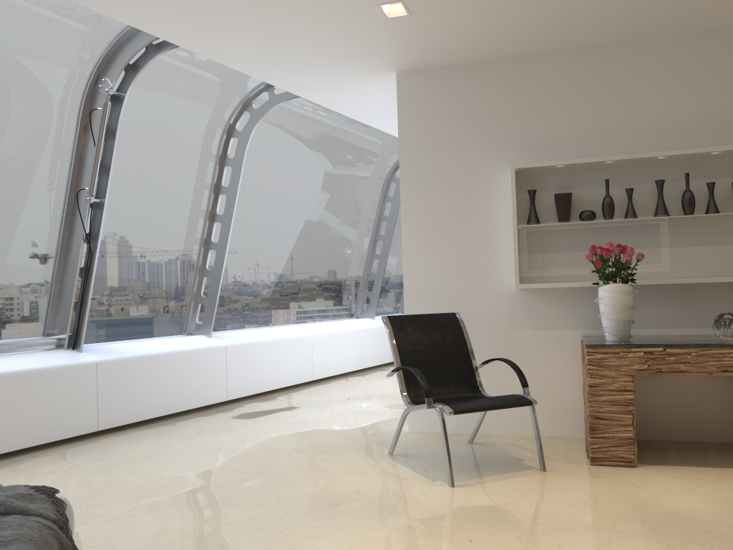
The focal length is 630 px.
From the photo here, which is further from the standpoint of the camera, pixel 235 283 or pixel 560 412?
pixel 235 283

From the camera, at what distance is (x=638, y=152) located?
4.61 meters

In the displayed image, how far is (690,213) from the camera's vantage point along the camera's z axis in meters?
4.35

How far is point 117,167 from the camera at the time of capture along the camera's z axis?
18.3 ft

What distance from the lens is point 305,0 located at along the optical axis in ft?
12.6

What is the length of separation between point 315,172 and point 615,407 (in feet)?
16.8

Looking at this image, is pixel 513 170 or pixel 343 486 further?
pixel 513 170

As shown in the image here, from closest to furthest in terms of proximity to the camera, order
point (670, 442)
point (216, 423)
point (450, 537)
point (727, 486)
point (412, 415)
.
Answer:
1. point (450, 537)
2. point (727, 486)
3. point (670, 442)
4. point (412, 415)
5. point (216, 423)

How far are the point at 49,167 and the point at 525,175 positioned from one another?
372cm

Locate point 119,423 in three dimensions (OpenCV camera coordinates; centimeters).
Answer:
(-211, 127, 542)

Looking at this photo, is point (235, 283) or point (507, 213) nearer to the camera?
point (507, 213)

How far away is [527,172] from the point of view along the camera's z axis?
184 inches

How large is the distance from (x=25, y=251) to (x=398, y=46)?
131 inches

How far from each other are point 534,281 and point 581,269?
0.34m

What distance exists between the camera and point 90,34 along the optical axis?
4813 millimetres

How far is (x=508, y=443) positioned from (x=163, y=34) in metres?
3.72

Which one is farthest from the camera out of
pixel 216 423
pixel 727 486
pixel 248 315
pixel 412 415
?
pixel 248 315

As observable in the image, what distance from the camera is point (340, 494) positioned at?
140 inches

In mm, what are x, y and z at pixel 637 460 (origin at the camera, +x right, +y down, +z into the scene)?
(1727, 1180, 4046)

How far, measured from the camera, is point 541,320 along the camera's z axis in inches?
189

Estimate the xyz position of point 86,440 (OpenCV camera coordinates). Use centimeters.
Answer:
(-227, 134, 514)

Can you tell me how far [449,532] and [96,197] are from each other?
12.9 ft

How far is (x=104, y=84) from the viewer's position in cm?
507
